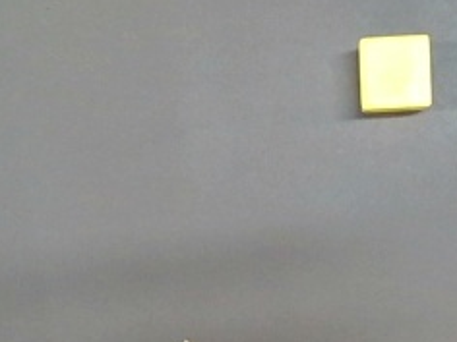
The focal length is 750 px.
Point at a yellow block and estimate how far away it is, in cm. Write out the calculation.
Position in the image: (396, 74)
Opposite edges: (393, 37), (397, 111)
Size in pixels = √((397 − 393)² + (111 − 37)²) = 74 px
True size ≈ 5.0 cm
Depth = focal length × true size ÷ size in pixels = 750 × 5.0 ÷ 74 = 50.7 cm
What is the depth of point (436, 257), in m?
0.576
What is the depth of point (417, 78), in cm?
51.4
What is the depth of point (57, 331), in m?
0.596
